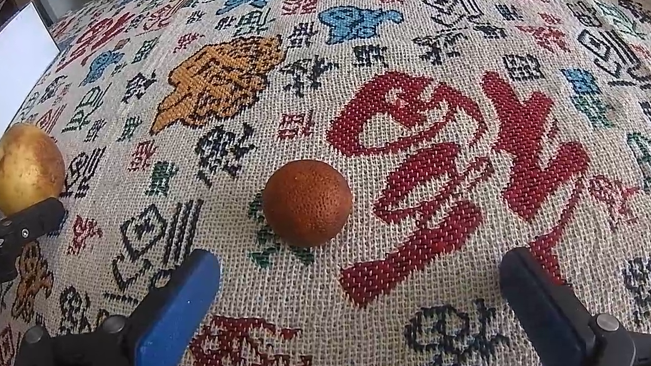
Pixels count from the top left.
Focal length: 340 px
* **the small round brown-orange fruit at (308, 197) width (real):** 1.2 inches.
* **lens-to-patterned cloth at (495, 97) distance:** 6.3 inches.
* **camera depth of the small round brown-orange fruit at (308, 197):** 4.4 inches.
